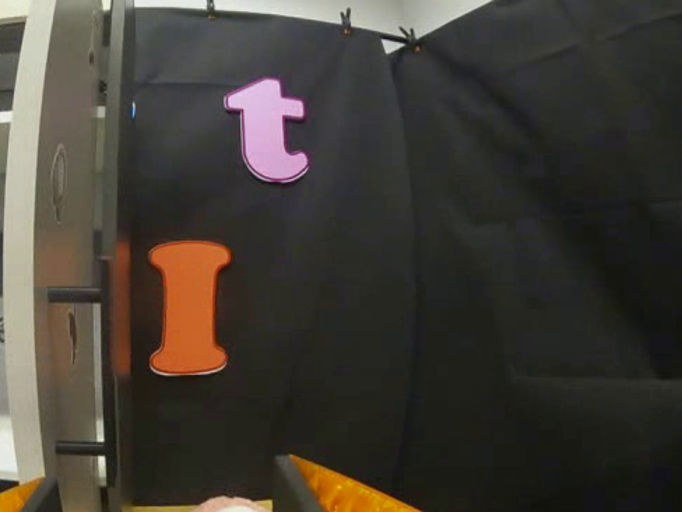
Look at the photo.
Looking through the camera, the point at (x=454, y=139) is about 1.008 m away.
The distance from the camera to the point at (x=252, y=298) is 0.886 m.
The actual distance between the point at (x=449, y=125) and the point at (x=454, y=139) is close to 0.044 m.
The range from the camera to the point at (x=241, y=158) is 0.905 m.
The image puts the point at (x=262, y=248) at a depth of 0.902 m.
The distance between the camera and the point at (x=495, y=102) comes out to 0.924 m.
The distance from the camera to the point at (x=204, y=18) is 0.928 m.
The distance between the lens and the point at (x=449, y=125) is 1.020 m.
